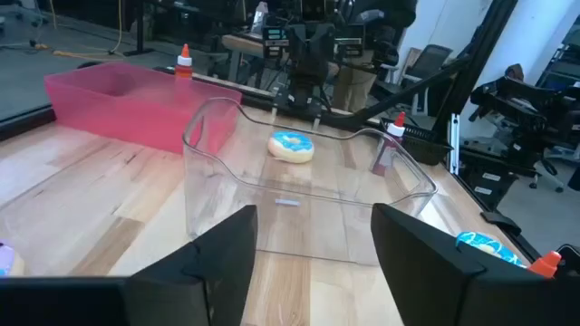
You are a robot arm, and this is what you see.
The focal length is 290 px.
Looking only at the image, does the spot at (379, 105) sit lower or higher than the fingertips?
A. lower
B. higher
B
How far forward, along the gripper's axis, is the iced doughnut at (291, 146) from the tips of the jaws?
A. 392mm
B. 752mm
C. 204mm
A
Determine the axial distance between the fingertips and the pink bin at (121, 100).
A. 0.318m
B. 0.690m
A
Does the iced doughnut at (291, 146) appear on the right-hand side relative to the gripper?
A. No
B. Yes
A
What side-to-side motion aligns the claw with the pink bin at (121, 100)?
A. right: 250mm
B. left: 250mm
B
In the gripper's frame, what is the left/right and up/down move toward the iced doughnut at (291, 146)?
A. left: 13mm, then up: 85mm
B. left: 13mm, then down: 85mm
B
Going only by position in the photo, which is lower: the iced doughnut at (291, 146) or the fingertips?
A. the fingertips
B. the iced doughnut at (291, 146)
A
